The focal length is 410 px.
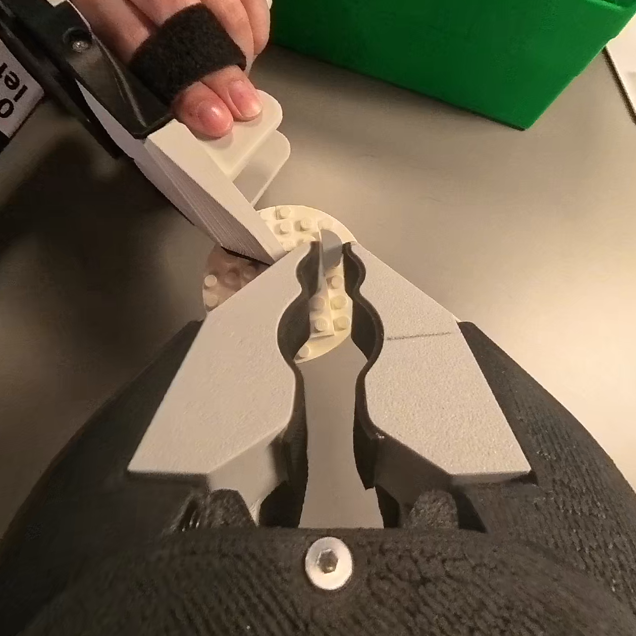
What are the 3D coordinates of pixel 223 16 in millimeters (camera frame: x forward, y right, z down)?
(158, -39, -125)

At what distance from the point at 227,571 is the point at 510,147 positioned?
29.8 cm

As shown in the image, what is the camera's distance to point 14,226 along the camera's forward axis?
0.742ft

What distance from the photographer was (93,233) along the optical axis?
0.228 meters

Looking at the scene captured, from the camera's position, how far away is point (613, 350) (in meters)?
0.225

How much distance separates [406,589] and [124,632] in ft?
0.104

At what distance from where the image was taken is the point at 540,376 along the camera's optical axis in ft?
0.714

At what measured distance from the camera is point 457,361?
0.085 m

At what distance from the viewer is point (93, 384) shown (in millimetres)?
203

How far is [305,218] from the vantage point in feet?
0.516

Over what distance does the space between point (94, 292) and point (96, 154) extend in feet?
0.299

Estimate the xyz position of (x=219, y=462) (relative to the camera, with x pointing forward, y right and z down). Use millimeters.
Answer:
(69, -16, 23)

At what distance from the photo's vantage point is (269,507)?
19.1 centimetres

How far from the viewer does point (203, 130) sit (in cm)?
14.6

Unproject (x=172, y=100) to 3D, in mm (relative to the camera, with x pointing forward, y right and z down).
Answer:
(143, -53, -80)

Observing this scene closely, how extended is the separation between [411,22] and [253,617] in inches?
11.14

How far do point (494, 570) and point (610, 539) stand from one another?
2.0cm
